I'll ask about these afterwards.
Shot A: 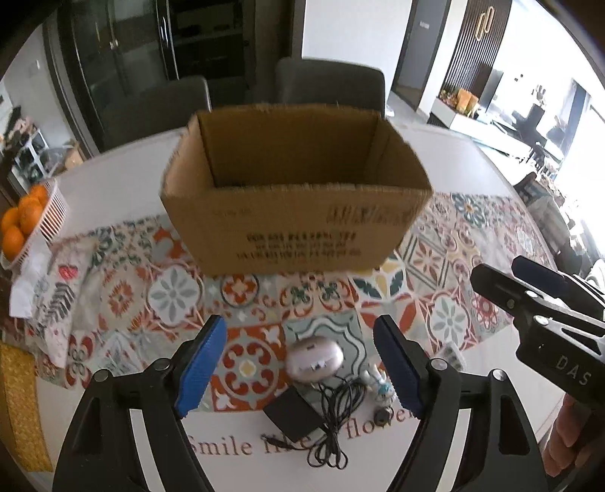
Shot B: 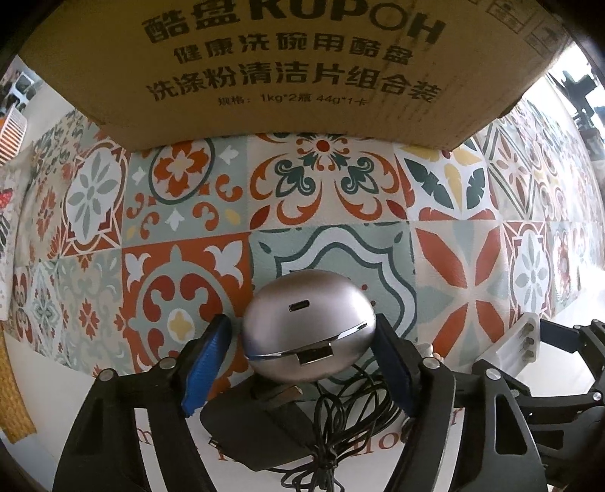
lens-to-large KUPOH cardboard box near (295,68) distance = 7.0 centimetres
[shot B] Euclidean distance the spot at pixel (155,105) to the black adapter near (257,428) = 16.4 centimetres
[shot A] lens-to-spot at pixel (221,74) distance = 218.4 centimetres
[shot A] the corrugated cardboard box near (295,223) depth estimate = 19.3 centimetres
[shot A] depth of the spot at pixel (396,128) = 51.3 centimetres
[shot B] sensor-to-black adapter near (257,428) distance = 8.7 centimetres
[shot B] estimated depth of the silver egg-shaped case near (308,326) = 9.2 centimetres
